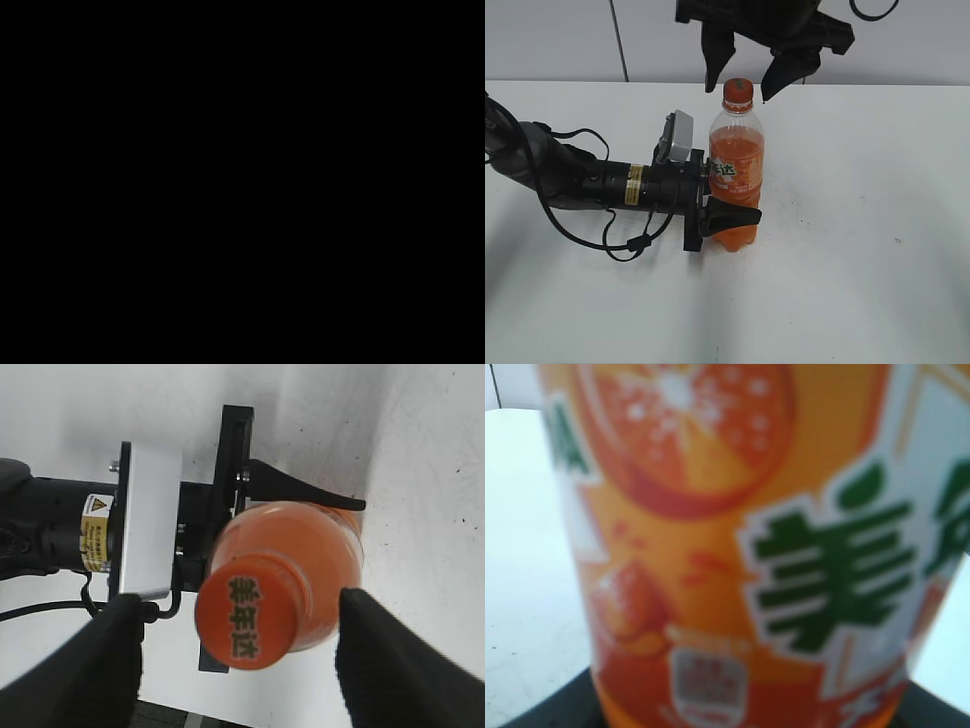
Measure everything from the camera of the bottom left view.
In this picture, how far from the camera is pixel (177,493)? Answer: roughly 18.8cm
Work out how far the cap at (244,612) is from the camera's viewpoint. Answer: roughly 12.1cm
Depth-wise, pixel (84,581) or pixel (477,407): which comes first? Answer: pixel (477,407)
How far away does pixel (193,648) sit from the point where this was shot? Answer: roughly 38.9cm
